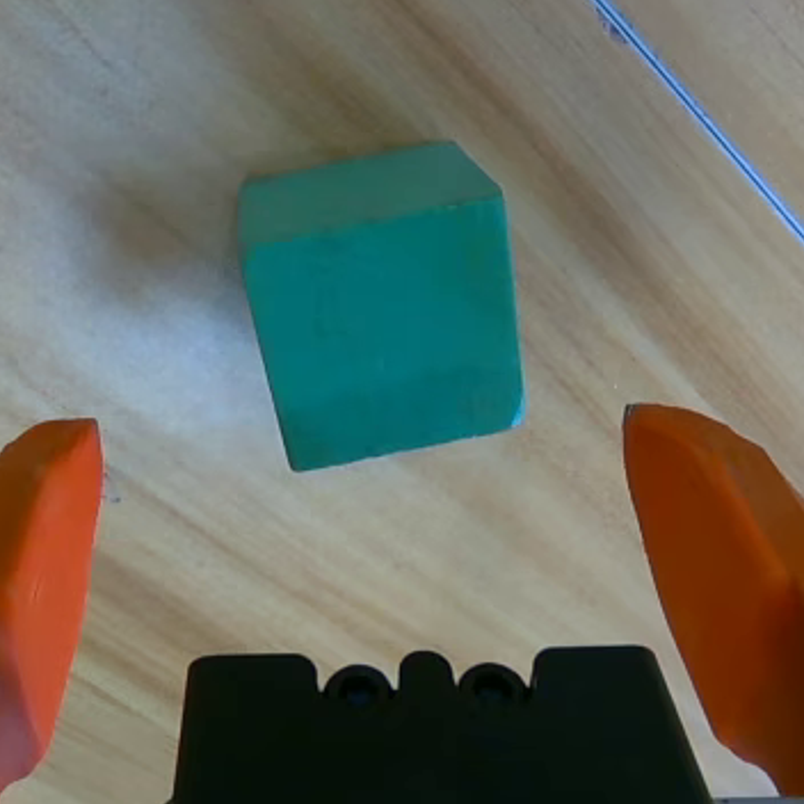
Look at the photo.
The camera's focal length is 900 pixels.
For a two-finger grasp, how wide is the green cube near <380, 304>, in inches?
1.6 inches.
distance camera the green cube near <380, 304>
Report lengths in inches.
5.4 inches.
